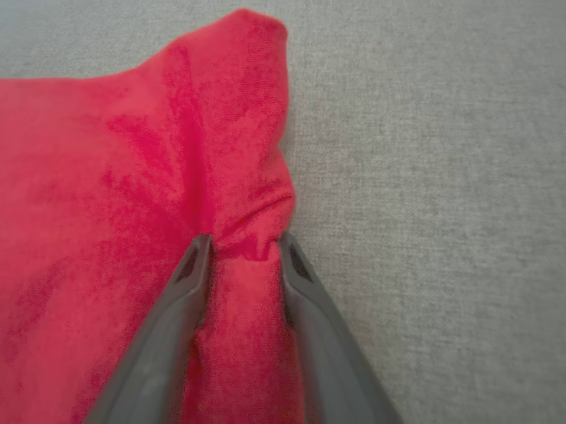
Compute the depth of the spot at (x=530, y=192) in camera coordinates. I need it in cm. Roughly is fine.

The spot at (x=530, y=192) sits about 10 cm away.

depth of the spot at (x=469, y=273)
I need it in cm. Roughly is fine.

9 cm from the camera.

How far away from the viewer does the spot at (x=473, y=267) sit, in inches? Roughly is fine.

Roughly 4 in.

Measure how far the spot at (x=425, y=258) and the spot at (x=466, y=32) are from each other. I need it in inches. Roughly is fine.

~4 in

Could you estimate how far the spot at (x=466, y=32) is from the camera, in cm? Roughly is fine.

About 14 cm from the camera.

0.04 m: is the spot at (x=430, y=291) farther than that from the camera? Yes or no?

Yes.

